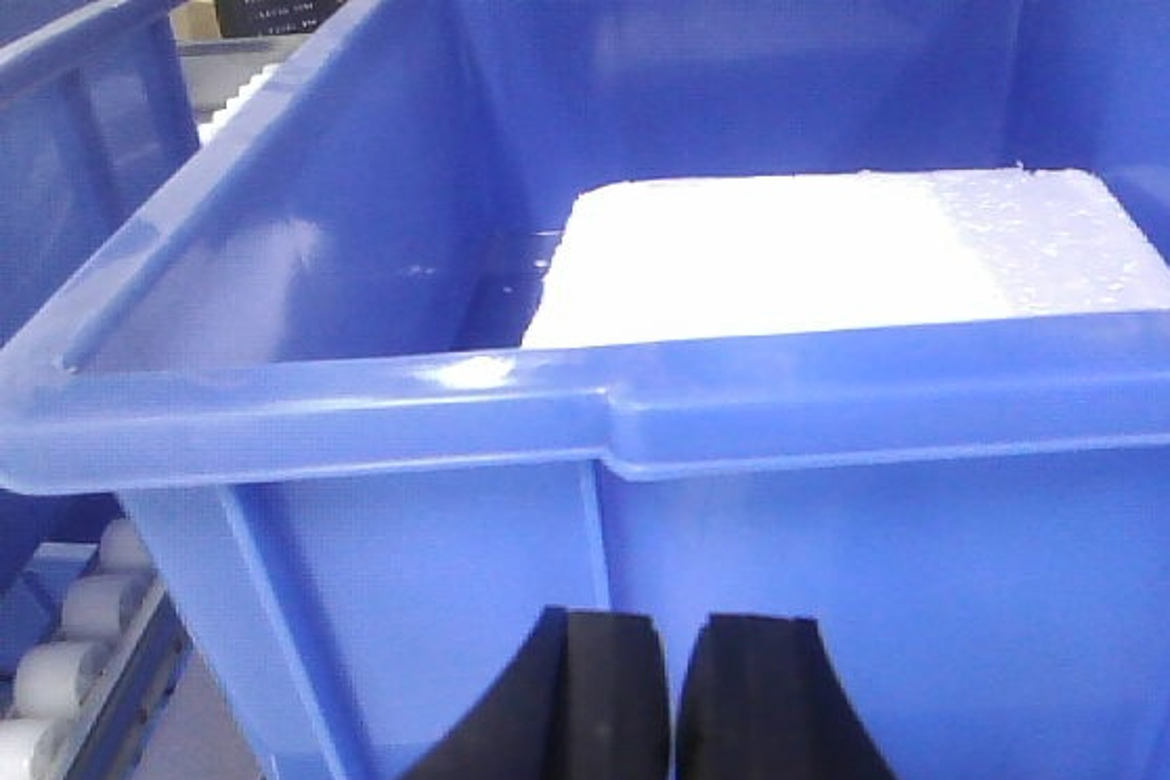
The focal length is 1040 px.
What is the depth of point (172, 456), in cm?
17.7
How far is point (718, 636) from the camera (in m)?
0.106
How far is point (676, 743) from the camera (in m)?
0.098
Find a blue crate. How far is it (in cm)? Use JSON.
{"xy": [1051, 529], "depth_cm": 21.1}
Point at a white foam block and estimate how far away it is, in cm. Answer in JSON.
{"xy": [869, 250], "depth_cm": 42.8}
